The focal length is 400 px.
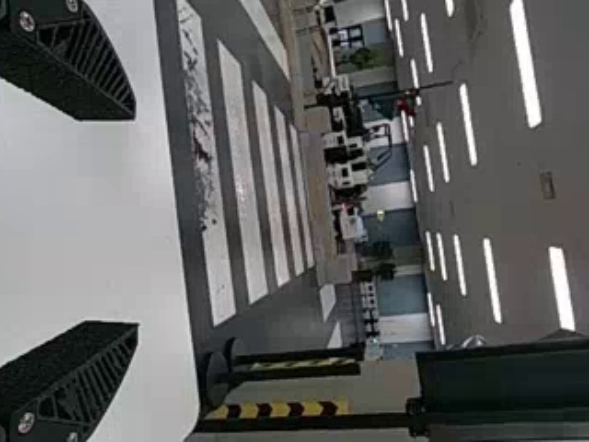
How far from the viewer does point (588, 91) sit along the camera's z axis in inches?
115.82

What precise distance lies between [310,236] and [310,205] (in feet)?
2.222

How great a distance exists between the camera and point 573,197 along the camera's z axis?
132.74 inches

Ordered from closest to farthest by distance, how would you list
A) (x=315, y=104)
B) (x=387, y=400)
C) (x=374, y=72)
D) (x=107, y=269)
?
(x=107, y=269)
(x=387, y=400)
(x=315, y=104)
(x=374, y=72)

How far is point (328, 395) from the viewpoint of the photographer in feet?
8.139

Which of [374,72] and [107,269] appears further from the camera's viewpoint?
[374,72]

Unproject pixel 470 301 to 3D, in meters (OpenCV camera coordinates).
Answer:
(3.441, 1.575, 7.931)

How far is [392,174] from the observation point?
15342 millimetres

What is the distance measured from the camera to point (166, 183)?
0.678m

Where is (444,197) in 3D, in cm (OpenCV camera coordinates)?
(338.2, -52.0, 913.2)

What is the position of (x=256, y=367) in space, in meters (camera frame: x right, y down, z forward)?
(-0.293, 1.127, 3.067)

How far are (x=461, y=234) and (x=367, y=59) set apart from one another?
8.807 meters

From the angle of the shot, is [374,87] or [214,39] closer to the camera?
[214,39]

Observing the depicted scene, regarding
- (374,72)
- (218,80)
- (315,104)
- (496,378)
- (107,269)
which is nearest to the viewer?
(107,269)

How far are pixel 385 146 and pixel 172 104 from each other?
42.863 ft

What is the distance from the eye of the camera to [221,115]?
321.2cm

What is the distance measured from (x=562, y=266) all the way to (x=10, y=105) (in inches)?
170.20

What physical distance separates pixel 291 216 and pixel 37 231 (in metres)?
4.916

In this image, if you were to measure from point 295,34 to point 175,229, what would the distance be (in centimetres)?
693.7

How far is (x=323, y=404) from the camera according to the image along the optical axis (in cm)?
227.9

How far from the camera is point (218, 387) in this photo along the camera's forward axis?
2.403m

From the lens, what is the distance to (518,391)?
142.7 cm

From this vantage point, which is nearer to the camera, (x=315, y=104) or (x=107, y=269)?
(x=107, y=269)
